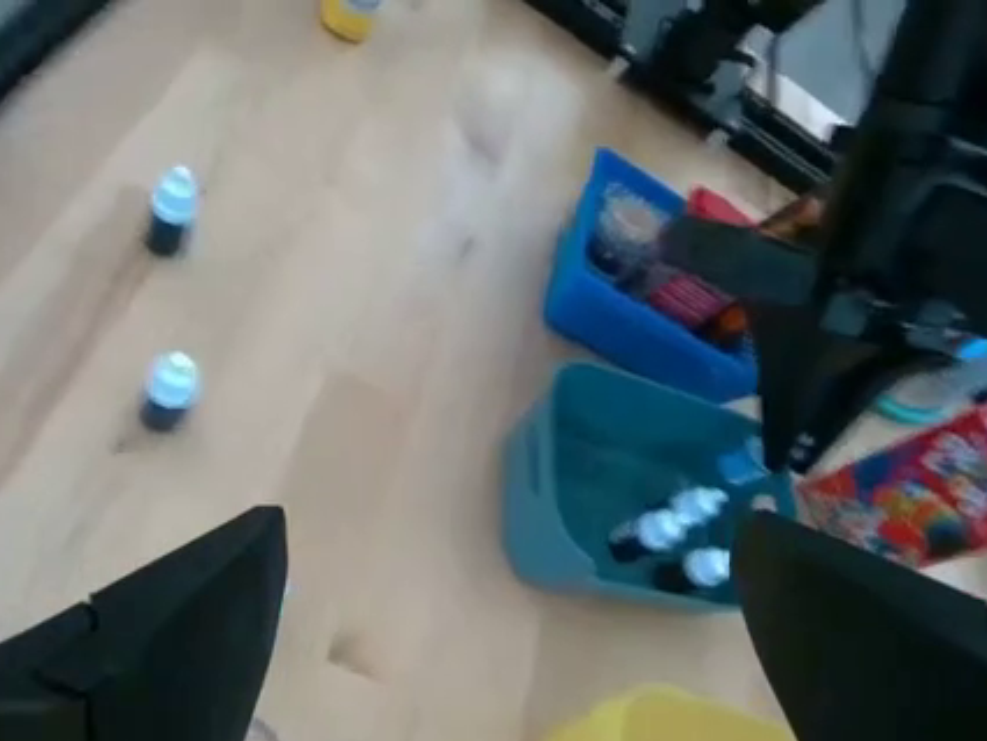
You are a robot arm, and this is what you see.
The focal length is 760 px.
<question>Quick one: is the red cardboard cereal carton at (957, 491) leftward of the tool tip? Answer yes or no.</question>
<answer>no</answer>
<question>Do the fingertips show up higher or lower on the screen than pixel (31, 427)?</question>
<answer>lower</answer>
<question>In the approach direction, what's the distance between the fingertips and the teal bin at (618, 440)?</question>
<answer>281 millimetres</answer>
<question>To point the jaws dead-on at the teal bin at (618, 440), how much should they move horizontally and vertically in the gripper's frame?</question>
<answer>82 millimetres right and 101 millimetres down</answer>
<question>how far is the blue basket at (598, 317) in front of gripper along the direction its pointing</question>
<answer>323 millimetres</answer>
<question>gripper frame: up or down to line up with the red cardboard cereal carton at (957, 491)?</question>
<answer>down</answer>
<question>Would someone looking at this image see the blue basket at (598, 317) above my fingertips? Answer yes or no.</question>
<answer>yes</answer>
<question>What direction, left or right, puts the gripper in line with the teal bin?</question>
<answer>right</answer>
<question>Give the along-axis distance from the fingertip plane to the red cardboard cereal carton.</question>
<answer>280 millimetres</answer>
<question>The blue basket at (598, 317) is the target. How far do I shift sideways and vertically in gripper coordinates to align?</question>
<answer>75 millimetres right and 43 millimetres down</answer>
